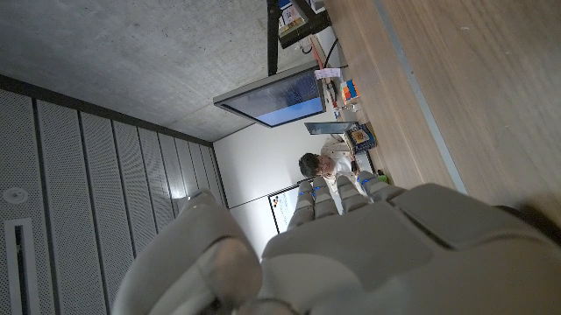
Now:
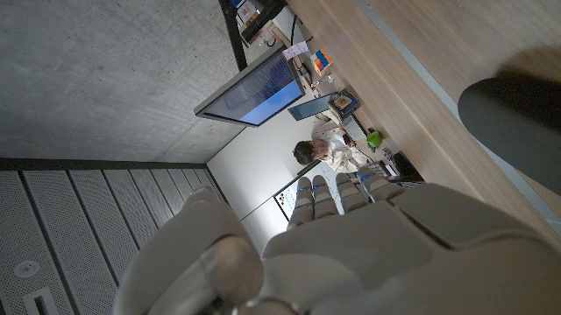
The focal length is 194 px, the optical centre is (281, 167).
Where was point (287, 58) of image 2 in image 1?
[318, 77]
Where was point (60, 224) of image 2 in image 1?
[58, 161]
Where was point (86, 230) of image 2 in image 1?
[81, 174]
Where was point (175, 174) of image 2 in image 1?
[180, 144]
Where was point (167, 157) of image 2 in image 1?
[177, 126]
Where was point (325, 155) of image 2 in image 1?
[329, 174]
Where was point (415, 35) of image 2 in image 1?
[451, 124]
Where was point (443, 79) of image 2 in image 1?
[467, 177]
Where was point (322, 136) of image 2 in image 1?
[331, 154]
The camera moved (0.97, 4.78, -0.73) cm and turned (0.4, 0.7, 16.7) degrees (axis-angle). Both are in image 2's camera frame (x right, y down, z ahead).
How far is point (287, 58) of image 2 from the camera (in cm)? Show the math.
In image 1: (318, 77)
Lens distortion: small, but non-square pixels can throw off triangulation
Depth ≈ 66.3 cm
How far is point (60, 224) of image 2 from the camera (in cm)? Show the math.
In image 1: (58, 161)
Lens distortion: small
With the camera's turn undone = (58, 161) rotated by (-0.4, -0.7, -16.7) degrees = (60, 228)
Shift in y = 228 - 224 = 4 px, too small to triangulate
Depth ≈ 109.1 cm
